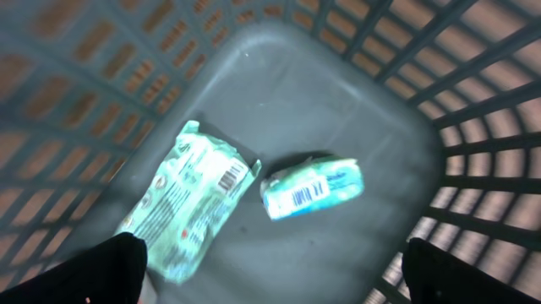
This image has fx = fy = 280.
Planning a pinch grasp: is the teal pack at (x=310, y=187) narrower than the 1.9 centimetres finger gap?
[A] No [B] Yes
A
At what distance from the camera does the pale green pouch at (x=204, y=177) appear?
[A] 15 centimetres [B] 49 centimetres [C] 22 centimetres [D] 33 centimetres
C
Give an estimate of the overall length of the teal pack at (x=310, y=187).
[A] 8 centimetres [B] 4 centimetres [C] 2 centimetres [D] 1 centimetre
A
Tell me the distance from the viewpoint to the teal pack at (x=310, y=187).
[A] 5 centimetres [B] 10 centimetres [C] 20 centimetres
C
